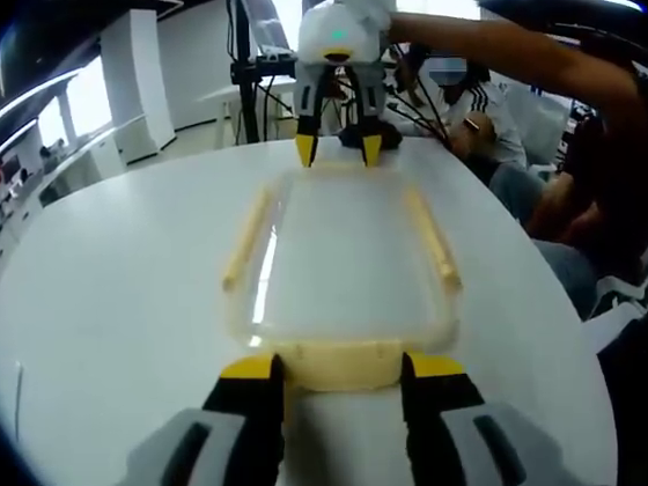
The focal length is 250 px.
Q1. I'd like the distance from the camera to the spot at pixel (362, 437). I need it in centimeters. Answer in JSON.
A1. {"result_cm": 8.7}

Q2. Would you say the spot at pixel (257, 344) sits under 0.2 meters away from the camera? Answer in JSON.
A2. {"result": true}

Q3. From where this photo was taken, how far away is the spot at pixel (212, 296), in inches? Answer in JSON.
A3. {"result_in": 6.0}

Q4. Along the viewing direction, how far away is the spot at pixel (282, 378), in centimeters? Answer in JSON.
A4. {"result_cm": 10.2}

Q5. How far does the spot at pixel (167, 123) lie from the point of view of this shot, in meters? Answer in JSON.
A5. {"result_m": 2.757}

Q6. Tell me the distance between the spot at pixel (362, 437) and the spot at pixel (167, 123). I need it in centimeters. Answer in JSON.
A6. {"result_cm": 402.5}

